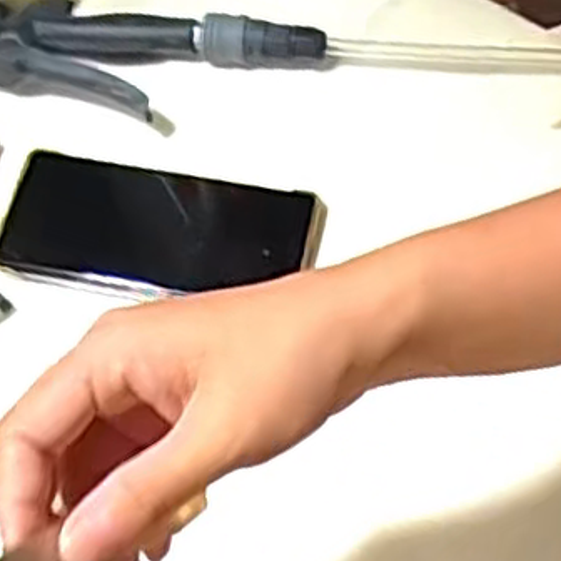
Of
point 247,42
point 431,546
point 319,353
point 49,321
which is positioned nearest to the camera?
point 319,353

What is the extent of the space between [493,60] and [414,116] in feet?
0.190

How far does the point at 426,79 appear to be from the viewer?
60.0 cm

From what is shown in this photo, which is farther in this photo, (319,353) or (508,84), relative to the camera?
(508,84)

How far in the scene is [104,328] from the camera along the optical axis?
306mm

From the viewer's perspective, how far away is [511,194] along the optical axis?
1.882ft

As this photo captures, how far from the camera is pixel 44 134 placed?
0.609 metres

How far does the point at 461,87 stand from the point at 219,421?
0.354 m

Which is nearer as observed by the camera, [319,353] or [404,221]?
[319,353]

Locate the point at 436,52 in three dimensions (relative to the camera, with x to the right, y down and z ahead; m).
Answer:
(0.090, -0.131, 0.599)

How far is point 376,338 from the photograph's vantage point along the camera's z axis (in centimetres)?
30.7

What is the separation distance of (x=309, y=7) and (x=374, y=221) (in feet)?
0.482

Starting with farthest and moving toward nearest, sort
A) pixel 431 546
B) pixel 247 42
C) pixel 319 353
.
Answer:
pixel 247 42, pixel 431 546, pixel 319 353

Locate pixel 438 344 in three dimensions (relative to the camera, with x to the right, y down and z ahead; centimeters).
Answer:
(4.9, 2.0, 32.7)

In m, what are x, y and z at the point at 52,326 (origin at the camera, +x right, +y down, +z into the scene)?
(-0.117, 0.023, 0.558)

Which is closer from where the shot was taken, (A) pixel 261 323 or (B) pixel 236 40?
(A) pixel 261 323

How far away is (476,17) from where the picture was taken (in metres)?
0.617

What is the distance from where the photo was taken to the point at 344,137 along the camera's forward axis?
587mm

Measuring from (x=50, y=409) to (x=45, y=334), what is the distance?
0.845 ft

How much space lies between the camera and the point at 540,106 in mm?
587

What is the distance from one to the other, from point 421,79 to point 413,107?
0.066ft

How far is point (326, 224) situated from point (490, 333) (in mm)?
249

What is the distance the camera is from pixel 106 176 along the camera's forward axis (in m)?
0.592
